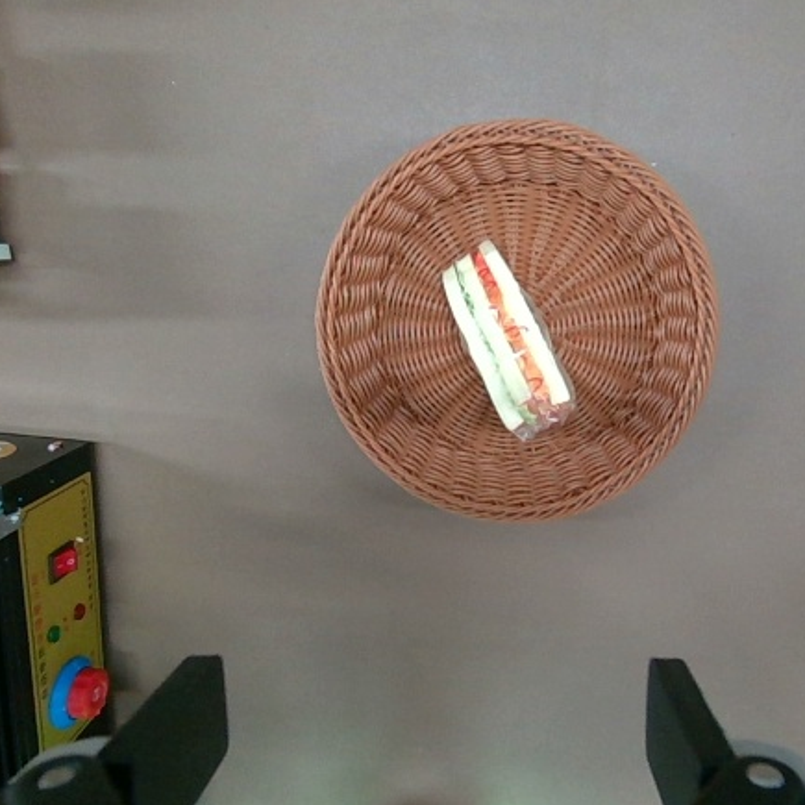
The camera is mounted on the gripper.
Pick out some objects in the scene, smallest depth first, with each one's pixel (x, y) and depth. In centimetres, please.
- wrapped sandwich: [507, 341], 48.4 cm
- brown wicker basket: [619, 272], 55.0 cm

